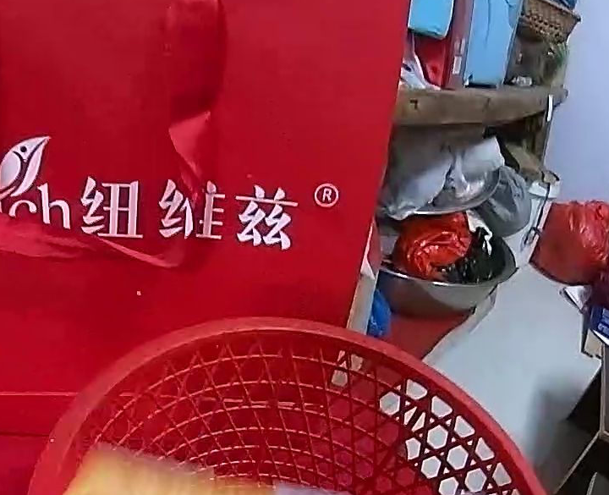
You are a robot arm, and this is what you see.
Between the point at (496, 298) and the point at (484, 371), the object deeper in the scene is the point at (496, 298).
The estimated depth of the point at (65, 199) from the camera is one foot.
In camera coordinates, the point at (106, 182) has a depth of one foot.
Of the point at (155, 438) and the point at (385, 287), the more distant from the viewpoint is the point at (385, 287).
